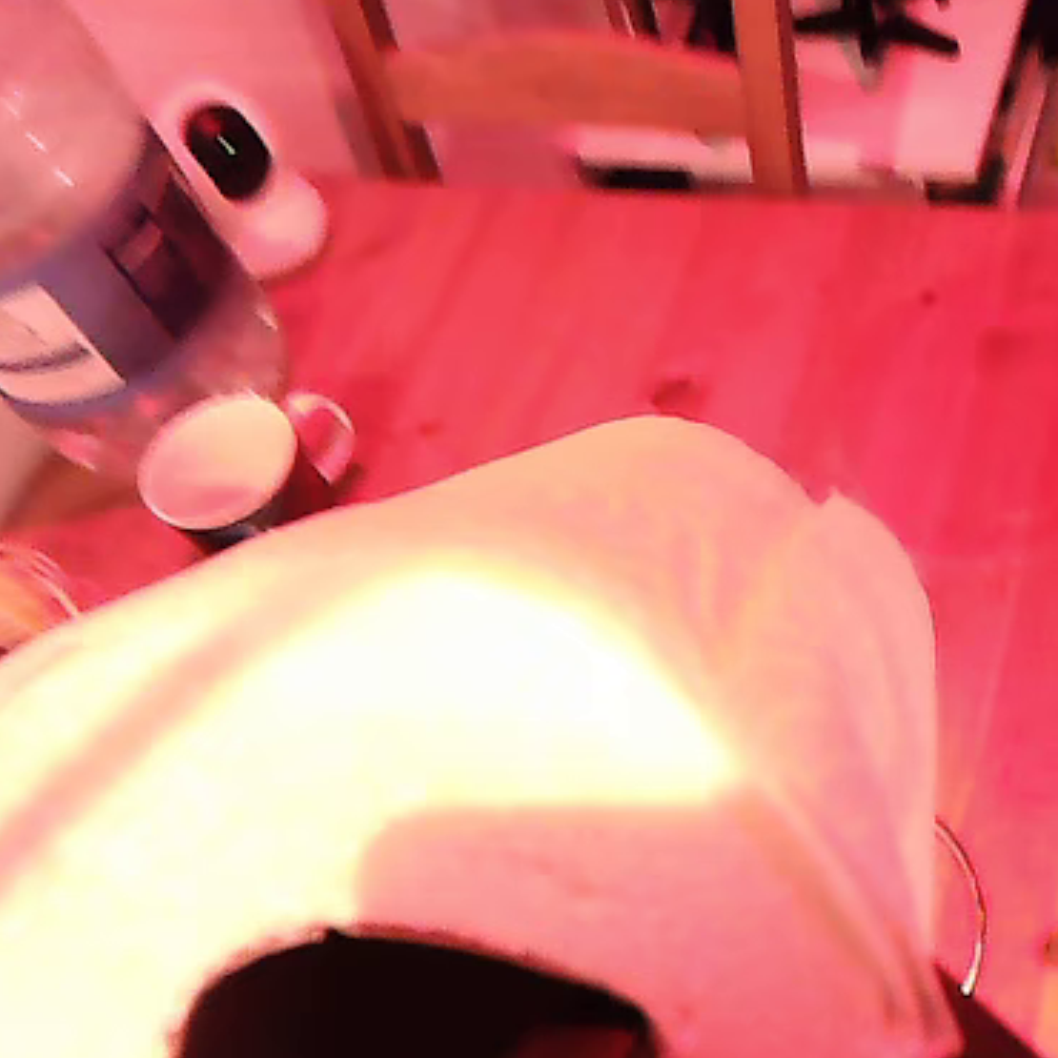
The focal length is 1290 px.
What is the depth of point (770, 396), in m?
0.72
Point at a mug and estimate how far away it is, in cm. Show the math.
Position in the image: (233, 467)
Endpoints: (143, 502), (350, 420)
Apparent span = √((350 - 143)² + (502 - 420)²) = 223 px
Physical span ≈ 11.8 cm
Depth = focal length × physical span / apparent span = 1290 × 11.8 / 223 = 68.3 cm
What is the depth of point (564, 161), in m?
1.27
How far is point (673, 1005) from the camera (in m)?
0.10
